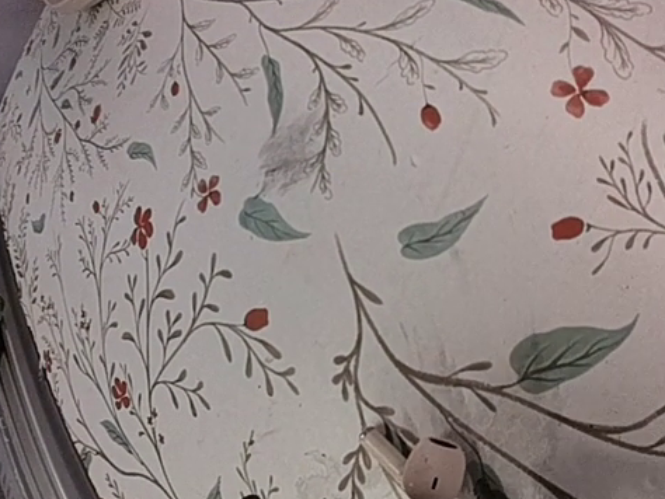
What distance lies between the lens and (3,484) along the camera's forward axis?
11.93 inches

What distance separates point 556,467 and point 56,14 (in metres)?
0.465

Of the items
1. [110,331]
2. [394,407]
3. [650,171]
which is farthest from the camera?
[110,331]

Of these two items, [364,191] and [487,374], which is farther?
[364,191]

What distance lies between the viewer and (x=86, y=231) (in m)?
0.235

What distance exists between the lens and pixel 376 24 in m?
0.144

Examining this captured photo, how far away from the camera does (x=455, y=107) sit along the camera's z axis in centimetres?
12.5

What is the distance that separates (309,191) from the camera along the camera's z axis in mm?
150

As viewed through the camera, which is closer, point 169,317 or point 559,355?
point 559,355

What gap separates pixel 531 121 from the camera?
11.3cm

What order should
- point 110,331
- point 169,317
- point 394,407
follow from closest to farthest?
1. point 394,407
2. point 169,317
3. point 110,331

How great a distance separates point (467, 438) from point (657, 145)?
0.285ft

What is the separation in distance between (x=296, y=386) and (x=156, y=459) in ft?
0.289

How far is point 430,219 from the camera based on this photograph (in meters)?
0.126

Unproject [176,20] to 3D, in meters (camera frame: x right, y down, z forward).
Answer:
(-0.080, -0.115, 0.215)

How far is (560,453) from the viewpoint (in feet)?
0.322

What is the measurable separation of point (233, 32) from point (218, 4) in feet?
0.084

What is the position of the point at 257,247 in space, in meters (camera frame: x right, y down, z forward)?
(-0.025, -0.001, 0.160)

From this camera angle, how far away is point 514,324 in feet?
0.359

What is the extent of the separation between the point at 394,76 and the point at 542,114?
0.154 ft

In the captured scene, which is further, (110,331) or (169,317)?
(110,331)

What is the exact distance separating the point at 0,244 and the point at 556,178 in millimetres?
404

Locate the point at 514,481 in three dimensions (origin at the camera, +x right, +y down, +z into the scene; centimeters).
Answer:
(4.5, 5.8, 10.3)
